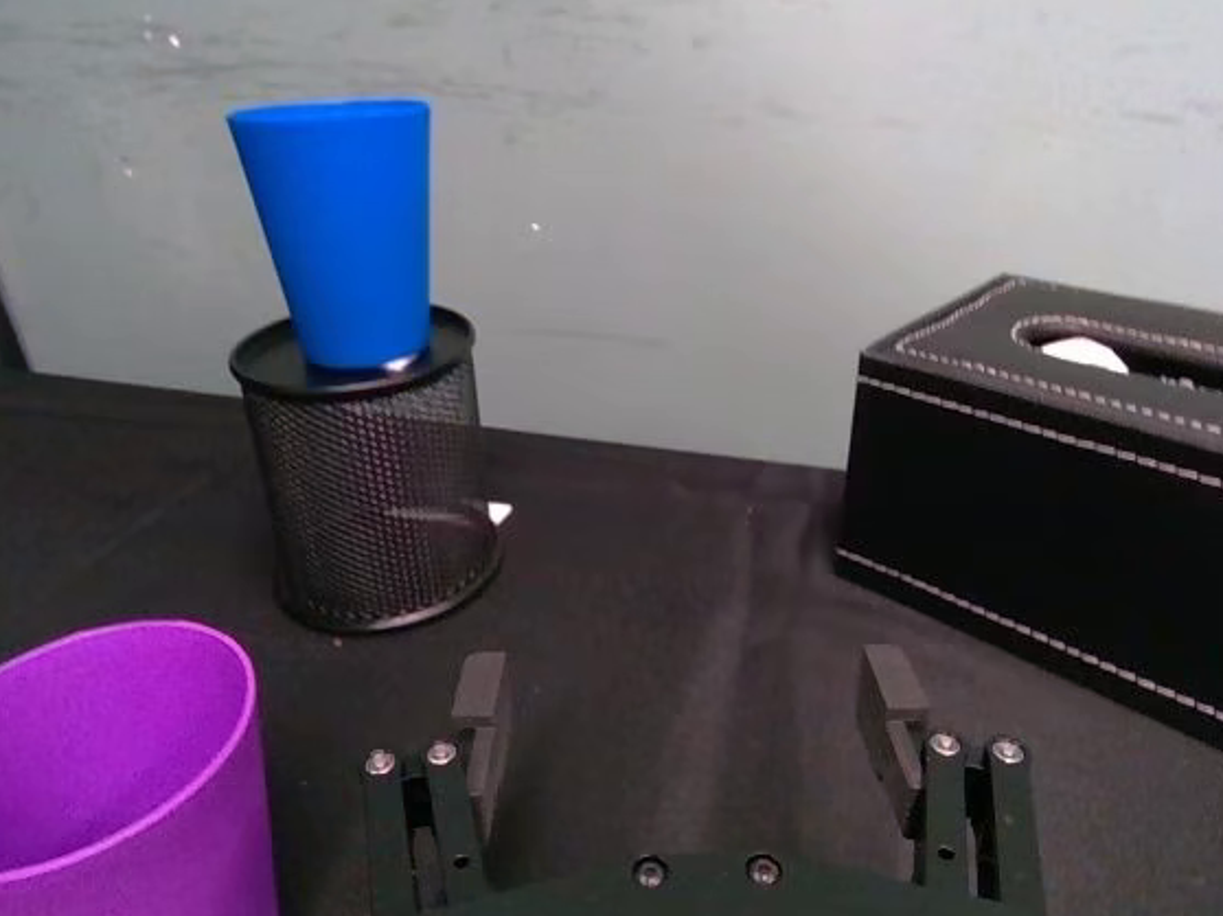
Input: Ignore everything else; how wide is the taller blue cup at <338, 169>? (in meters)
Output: 0.051 meters
